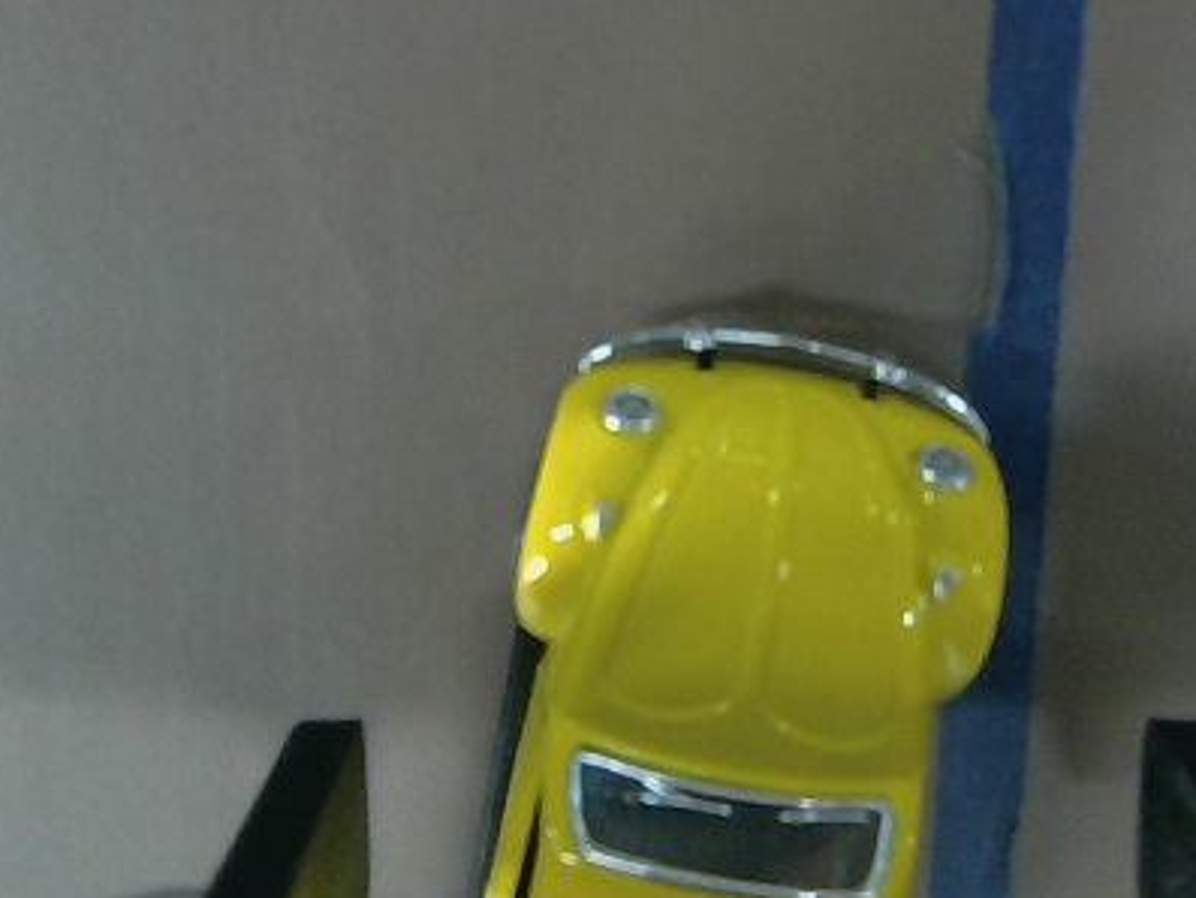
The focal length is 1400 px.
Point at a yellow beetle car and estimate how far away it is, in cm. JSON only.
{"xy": [760, 574], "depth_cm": 13.0}
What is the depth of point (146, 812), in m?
0.165
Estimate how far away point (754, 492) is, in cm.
13.1
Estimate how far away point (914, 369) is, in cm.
15.5
